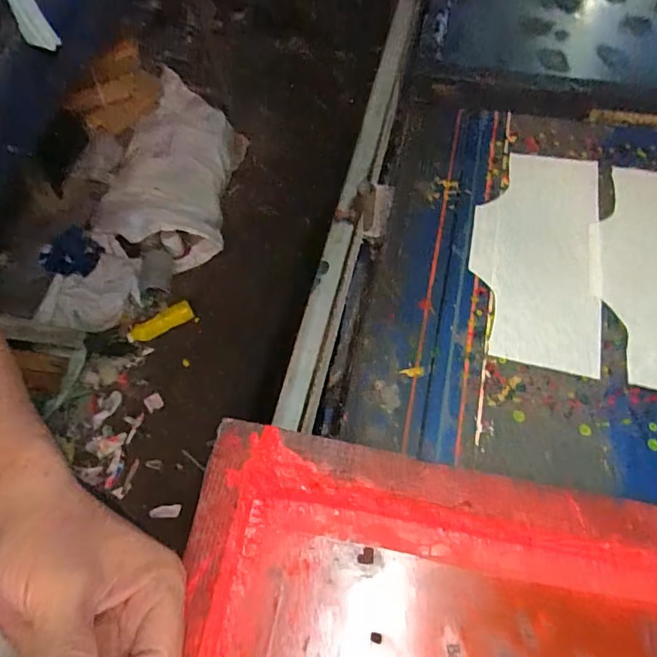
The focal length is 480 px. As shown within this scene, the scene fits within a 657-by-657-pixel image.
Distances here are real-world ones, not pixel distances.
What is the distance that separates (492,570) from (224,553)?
0.19 m

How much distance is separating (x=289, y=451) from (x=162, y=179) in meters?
1.50

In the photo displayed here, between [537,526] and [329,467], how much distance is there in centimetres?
15.0

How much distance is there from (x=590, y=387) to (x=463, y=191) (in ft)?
0.85

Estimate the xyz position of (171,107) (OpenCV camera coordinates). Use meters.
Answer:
(-0.591, -0.831, 1.817)

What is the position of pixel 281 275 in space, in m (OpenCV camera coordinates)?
(-0.168, -0.192, 1.739)

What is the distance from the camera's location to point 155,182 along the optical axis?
1620 millimetres

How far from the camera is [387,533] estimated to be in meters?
0.36

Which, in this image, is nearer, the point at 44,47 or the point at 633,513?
the point at 633,513

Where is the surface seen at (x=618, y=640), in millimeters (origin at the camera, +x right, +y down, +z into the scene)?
(200, 216, 337)

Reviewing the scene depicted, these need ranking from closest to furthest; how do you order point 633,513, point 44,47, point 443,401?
1. point 633,513
2. point 443,401
3. point 44,47

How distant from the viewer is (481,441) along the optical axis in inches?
17.12

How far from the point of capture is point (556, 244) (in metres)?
0.52

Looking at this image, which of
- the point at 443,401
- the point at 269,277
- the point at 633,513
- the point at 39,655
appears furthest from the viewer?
the point at 269,277

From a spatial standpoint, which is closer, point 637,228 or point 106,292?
point 637,228

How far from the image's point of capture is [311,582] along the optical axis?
1.137ft

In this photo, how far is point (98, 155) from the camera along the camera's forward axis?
1567mm

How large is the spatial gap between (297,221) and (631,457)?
5.083 feet

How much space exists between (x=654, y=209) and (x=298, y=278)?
1.29 meters

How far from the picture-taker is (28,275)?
1.39m

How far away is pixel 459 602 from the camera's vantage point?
13.47 inches

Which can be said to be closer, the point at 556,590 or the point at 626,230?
the point at 556,590

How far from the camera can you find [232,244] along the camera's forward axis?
5.880 ft
